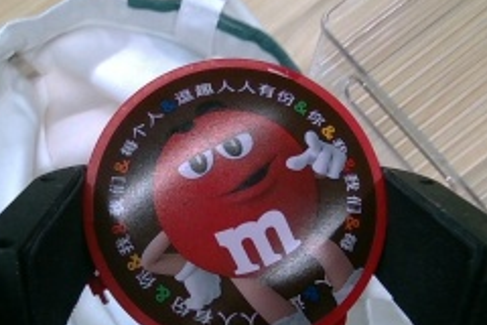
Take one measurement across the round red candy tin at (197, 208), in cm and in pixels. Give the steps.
Actual size ≈ 6.4 cm
Edges: (86, 208), (384, 208)
Size in pixels = 384 - 86 = 298 px
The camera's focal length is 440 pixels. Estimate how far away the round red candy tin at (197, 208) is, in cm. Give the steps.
Depth = focal length * actual size / size in pixels = 440 * 6.4 / 298 = 9.4 cm
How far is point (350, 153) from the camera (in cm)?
9.5
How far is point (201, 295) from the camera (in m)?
0.089
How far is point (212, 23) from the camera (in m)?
0.249
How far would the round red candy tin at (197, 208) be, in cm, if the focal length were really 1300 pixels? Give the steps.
Depth = focal length * actual size / size in pixels = 1300 * 6.4 / 298 = 27.9 cm
